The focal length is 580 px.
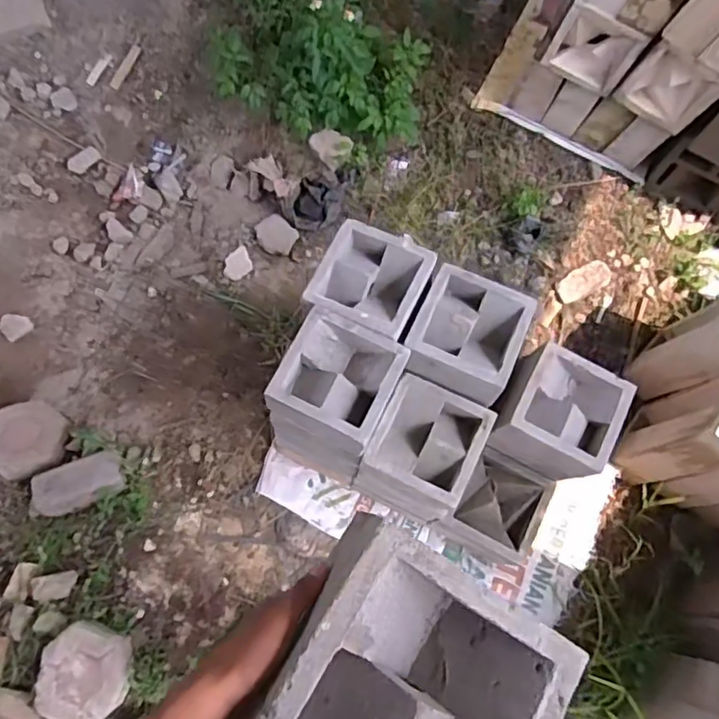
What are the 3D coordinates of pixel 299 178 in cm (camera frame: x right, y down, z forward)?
(-17.8, -53.0, 173.2)

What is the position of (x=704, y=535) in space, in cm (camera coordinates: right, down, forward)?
(84.1, 43.1, 144.4)

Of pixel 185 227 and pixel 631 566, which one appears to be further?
pixel 185 227

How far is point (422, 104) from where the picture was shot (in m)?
1.78

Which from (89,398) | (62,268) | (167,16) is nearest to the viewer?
(89,398)

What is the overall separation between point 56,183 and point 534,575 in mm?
1825

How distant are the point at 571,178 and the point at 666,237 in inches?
12.52

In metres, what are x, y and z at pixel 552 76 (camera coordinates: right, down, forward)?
(0.518, -0.762, 1.622)

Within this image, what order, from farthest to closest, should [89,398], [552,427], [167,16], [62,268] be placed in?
[167,16], [62,268], [89,398], [552,427]

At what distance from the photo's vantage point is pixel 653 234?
172.8 centimetres

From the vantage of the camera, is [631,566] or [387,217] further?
[387,217]

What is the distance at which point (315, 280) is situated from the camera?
112.1cm

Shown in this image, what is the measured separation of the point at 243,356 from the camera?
5.106ft

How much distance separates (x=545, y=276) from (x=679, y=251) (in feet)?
1.29

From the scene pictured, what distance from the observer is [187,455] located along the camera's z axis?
1.45 meters

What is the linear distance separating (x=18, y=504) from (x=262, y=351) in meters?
0.72

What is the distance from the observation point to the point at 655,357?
1.49 meters

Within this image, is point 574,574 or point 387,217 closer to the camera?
point 574,574

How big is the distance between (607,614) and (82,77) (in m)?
2.28

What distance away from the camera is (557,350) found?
1.17 meters

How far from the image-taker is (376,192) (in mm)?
1730

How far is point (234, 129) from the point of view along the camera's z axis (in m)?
1.86

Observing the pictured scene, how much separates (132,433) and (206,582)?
1.379 feet
